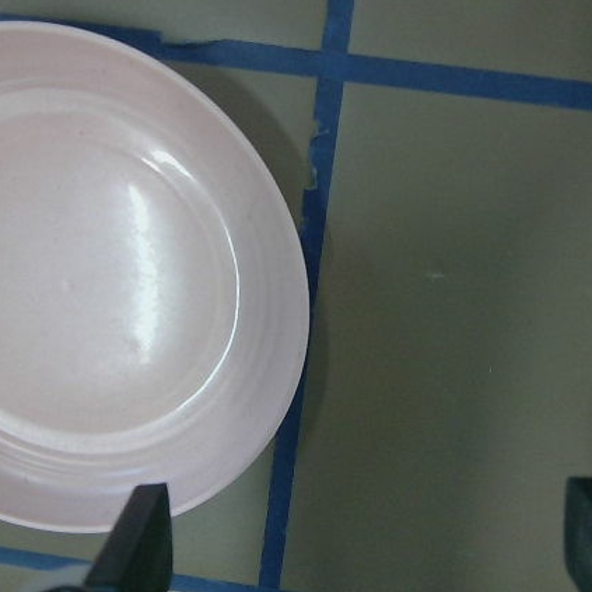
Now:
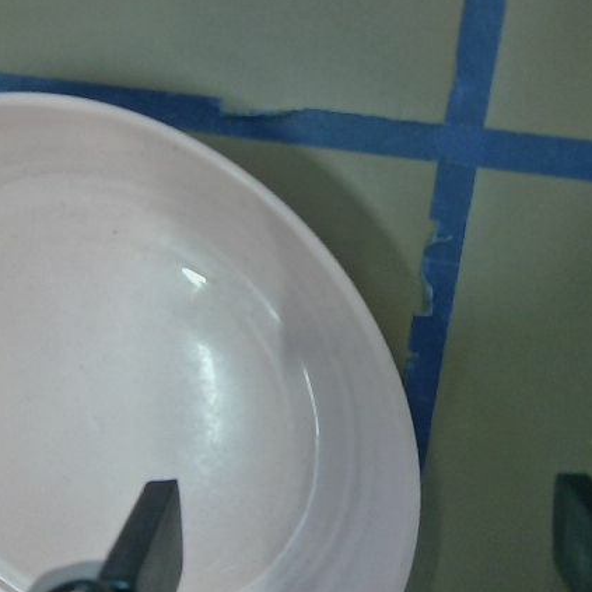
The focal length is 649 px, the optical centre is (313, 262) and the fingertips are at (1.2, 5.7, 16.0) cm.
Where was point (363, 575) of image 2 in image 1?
[273, 380]
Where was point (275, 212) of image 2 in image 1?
[208, 110]
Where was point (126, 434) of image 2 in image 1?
[93, 292]
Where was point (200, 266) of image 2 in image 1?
[148, 157]
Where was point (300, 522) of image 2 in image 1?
[226, 349]
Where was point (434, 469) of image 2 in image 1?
[322, 301]
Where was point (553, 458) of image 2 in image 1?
[403, 289]
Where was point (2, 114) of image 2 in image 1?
out of view
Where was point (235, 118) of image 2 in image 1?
[172, 46]
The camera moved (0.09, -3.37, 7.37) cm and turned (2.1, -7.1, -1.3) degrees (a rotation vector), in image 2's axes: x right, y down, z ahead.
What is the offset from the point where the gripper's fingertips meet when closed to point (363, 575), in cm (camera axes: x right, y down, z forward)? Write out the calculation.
Same point in image 1: (273, 380)
Lens distortion: small
Without the rotation = (273, 380) rotated by (-2.1, 7.1, 1.3) degrees = (351, 405)
Shift in y = 405 - 575 = -170 px
Pixels from centre = 405 - 262 = 143 px
Depth = (focal length · move down - pixels from centre · move ahead) / shift = (649 · (-3.37) - 143 · 7.37) / (-170) = (-2187.13 - 1053.91) / (-170) = -3241.04 / (-170) = 19.1 cm
Right of the camera = (x - centre x) · depth / focal length = (363 - 313) · 19.1 / 649 = 1.5 cm
Down from the camera = (y - centre y) · depth / focal length = (575 - 262) · 19.1 / 649 = 9.2 cm
From the fingertips = (right, down, depth) - fingertips = (1.5, 9.2, 19.1) - (1.2, 5.7, 16.0) = (0.3, 3.5, 3.1) cm
Between the fingers? no
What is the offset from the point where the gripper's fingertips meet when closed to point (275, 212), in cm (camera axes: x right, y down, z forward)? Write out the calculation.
Same point in image 1: (208, 110)
Lens distortion: small
Without the rotation = (208, 110) rotated by (-2.1, 7.1, 1.3) degrees = (293, 135)
Shift in y = 135 - 212 = -77 px
Pixels from centre = 135 - 262 = -127 px
Depth = (focal length · move down - pixels from centre · move ahead) / shift = (649 · (-3.37) - (-127) · 7.37) / (-77) = (-2187.13 - (-935.99)) / (-77) = -1251.14 / (-77) = 16.2 cm
Right of the camera = (x - centre x) · depth / focal length = (275 - 313) · 16.2 / 649 = -0.9 cm
Down from the camera = (y - centre y) · depth / focal length = (212 - 262) · 16.2 / 649 = -1.2 cm
From the fingertips = (right, down, depth) - fingertips = (-0.9, -1.2, 16.2) - (1.2, 5.7, 16.0) = (-2.1, -6.9, 0.2) cm
Between the fingers? no
